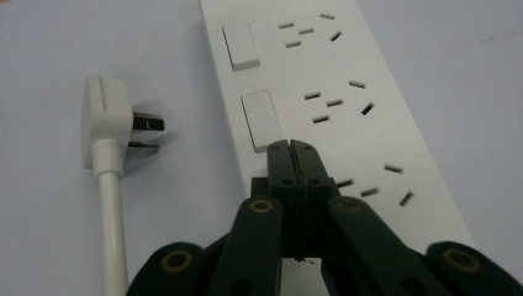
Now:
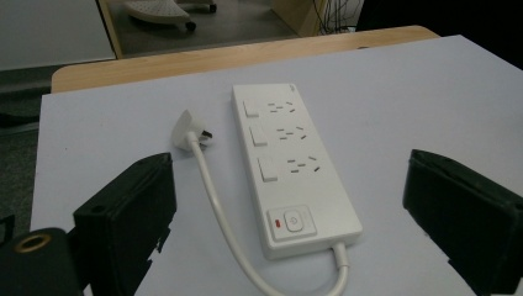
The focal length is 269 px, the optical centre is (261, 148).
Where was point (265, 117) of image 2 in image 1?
[275, 64]
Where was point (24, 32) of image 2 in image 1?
out of view
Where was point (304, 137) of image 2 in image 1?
[368, 109]
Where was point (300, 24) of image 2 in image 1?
out of view
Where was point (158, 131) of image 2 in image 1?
[63, 116]
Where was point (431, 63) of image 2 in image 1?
out of view
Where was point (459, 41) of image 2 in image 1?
out of view
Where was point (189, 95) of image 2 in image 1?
[119, 19]
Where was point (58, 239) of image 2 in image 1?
on the gripper
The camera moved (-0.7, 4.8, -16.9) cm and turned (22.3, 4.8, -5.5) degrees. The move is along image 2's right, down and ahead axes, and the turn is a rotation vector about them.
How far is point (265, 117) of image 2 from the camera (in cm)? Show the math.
Same point in image 1: (275, 64)
Lens distortion: small
With the camera's turn undone = (275, 64) rotated by (-22.3, -4.8, 5.5) degrees = (255, 172)
Parallax in y = 172 - 117 = 55 px
Pixels from centre = 172 - 148 = 24 px
Depth = (focal length × move down - pixels from centre × move ahead) / parallax = (269 × 4.8 - 24 × (-16.9)) / 55 = (1291.2 - (-405.6)) / 55 = 1696.8 / 55 = 30.9 cm
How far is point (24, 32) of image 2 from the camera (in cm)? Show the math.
Same point in image 1: out of view, so can't triangulate
Estimated depth ≈ 113.5 cm
